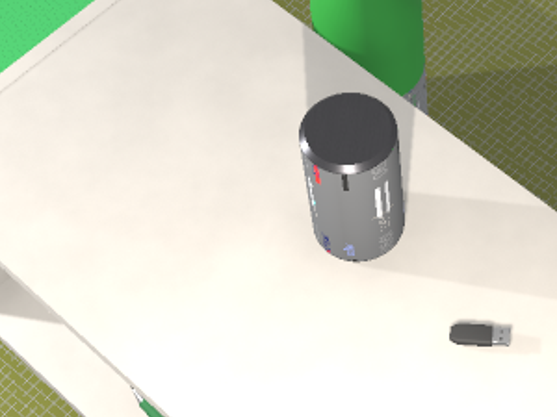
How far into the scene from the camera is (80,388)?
1.449 metres

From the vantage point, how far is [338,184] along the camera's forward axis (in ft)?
3.768

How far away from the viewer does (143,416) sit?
143.0 centimetres

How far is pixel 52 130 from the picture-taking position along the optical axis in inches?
52.17

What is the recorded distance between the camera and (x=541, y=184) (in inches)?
60.05

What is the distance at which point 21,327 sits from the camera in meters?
1.486

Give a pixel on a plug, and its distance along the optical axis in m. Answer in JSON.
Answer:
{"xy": [479, 334], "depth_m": 1.187}

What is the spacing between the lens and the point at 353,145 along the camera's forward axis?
114.3cm

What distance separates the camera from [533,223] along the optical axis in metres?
1.239
